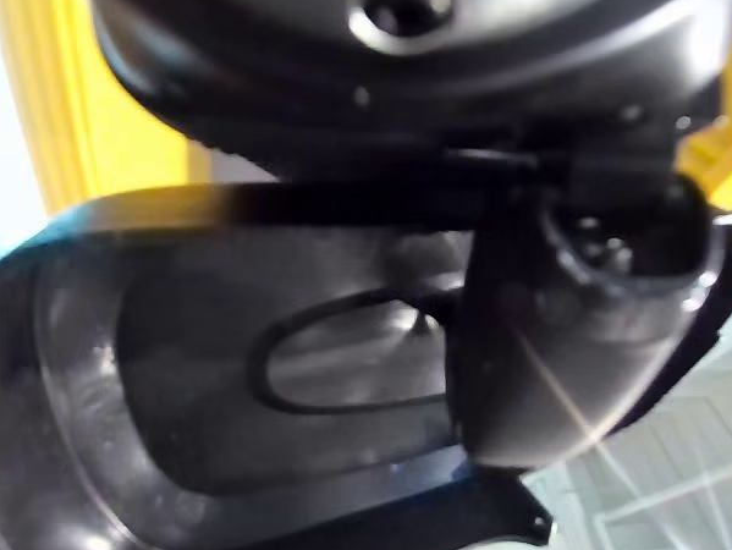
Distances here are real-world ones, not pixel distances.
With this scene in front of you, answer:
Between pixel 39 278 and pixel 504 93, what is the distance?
93 mm

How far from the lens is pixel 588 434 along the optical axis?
0.06m

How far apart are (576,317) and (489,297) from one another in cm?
1.5

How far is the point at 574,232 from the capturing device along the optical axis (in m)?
0.05

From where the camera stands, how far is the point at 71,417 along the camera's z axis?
9.4 centimetres

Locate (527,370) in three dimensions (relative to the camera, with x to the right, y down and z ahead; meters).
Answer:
(0.027, 0.016, 0.059)

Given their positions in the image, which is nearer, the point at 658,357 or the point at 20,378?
the point at 658,357

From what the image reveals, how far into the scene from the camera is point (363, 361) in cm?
10.4

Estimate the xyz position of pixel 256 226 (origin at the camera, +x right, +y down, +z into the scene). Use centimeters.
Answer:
(-2.3, -1.0, 7.8)

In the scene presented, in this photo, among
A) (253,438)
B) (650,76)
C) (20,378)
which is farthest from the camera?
(253,438)

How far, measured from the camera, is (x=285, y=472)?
0.389 feet

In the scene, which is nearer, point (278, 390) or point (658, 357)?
point (658, 357)

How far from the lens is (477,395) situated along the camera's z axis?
7.0cm

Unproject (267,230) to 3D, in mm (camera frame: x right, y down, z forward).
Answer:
(-21, -9, 79)

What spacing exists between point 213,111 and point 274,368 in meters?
0.07

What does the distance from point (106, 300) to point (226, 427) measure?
0.155 feet

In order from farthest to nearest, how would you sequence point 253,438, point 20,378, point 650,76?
point 253,438 > point 20,378 > point 650,76

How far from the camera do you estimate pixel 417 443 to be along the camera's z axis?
0.12 meters

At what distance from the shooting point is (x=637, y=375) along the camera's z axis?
0.163 feet

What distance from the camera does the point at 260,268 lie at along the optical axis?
85 millimetres

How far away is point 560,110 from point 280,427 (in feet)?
0.35
